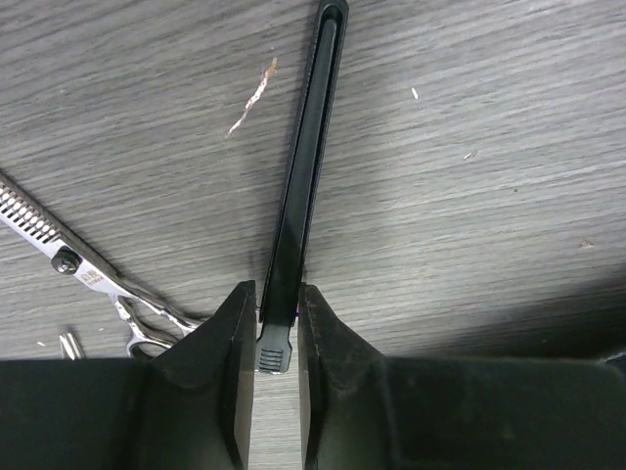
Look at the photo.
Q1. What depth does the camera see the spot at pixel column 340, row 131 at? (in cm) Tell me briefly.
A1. Approximately 11.6 centimetres.

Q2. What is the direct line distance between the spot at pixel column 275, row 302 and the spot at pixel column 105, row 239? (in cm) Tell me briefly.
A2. About 6.4 centimetres, straight-line.

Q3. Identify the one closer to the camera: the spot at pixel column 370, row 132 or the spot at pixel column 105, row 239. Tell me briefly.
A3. The spot at pixel column 370, row 132, I think.

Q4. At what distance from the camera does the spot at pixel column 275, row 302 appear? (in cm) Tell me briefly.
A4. 14.3 centimetres from the camera.

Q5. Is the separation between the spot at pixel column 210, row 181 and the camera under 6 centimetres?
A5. nope

